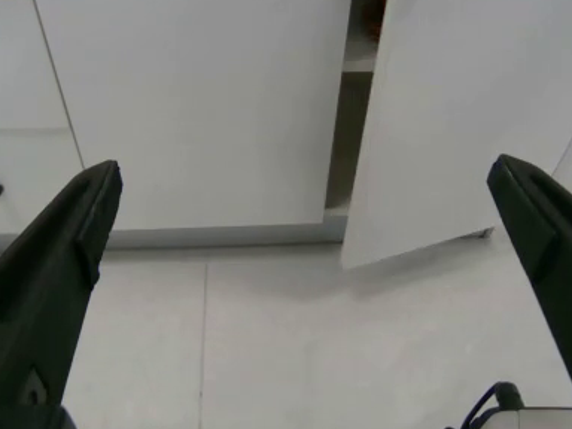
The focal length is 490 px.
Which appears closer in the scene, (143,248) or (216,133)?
(216,133)

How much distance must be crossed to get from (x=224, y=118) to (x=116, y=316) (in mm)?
401

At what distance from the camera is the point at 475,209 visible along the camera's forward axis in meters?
0.870

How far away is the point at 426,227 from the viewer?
875 millimetres

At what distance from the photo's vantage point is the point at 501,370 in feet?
2.706

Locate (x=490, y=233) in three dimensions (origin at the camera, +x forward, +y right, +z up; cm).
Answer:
(100.9, 41.8, -3.8)

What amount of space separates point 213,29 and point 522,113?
0.474 m

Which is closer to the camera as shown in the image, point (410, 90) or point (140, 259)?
point (410, 90)

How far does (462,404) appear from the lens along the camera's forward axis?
0.779 metres

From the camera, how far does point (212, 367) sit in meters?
0.799

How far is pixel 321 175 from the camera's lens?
0.801m

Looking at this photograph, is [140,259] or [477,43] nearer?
[477,43]

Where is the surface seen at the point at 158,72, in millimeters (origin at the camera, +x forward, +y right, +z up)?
(655, -172, 193)

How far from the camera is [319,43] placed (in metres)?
0.649

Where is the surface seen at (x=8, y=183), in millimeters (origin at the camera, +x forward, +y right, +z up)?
(759, -438, 48)

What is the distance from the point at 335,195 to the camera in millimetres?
910

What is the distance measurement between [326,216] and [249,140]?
0.721ft

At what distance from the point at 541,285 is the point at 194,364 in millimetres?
753

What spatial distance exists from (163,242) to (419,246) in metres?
0.484

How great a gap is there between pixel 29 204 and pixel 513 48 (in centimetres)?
76.8

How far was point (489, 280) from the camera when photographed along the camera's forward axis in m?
0.940
